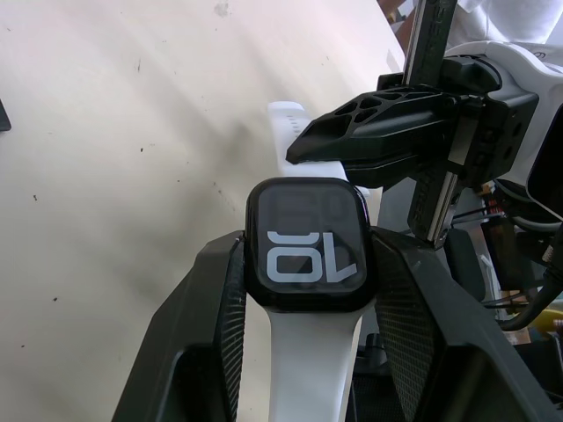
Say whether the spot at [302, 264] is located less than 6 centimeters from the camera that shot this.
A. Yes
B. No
B. No
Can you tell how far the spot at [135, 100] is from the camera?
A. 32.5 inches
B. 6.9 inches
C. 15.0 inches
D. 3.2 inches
B. 6.9 inches
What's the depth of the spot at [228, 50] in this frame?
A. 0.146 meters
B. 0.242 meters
B. 0.242 meters
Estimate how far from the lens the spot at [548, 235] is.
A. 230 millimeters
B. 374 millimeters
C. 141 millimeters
A. 230 millimeters
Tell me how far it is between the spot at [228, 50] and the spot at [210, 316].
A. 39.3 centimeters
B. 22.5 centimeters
B. 22.5 centimeters
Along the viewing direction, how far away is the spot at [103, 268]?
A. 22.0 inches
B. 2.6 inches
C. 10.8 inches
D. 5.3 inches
D. 5.3 inches
